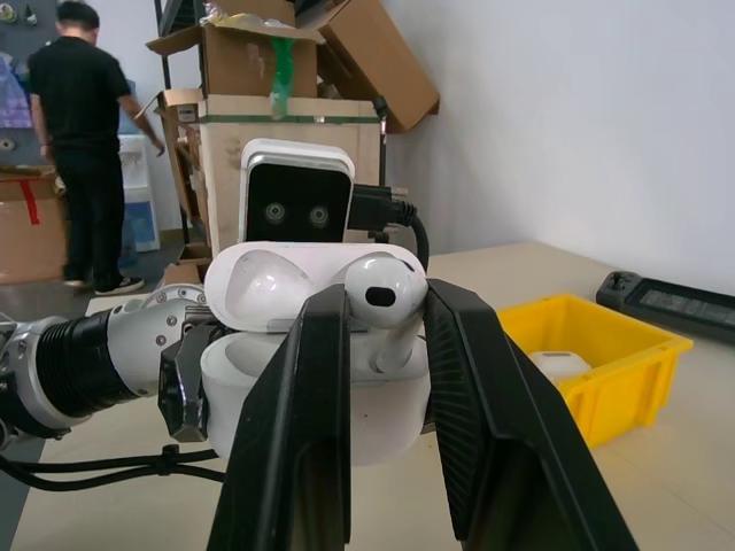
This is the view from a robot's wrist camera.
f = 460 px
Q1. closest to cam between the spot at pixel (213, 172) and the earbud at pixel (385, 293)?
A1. Measured from the camera, the closer of the spot at pixel (213, 172) and the earbud at pixel (385, 293) is the earbud at pixel (385, 293).

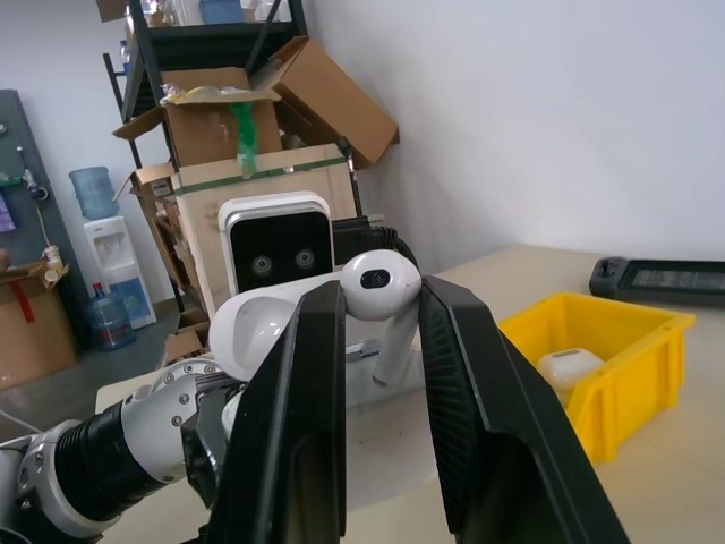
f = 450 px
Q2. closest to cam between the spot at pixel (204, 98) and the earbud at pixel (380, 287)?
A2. Measured from the camera, the closer of the spot at pixel (204, 98) and the earbud at pixel (380, 287) is the earbud at pixel (380, 287).

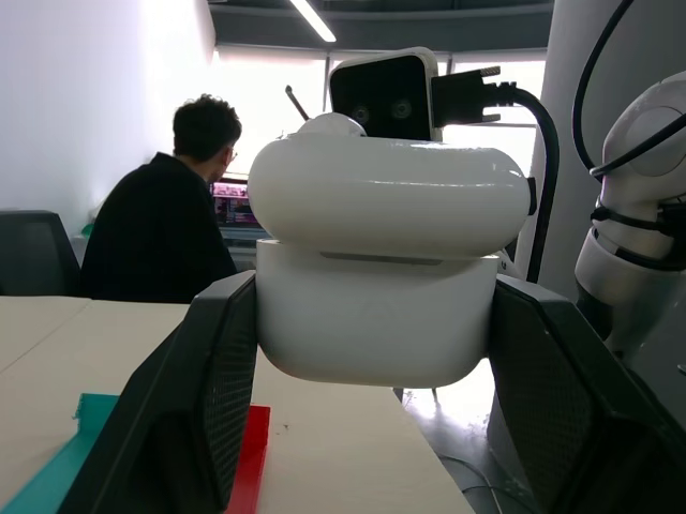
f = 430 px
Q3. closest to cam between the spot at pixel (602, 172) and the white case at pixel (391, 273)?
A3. Measured from the camera, the closer of the spot at pixel (602, 172) and the white case at pixel (391, 273) is the white case at pixel (391, 273).

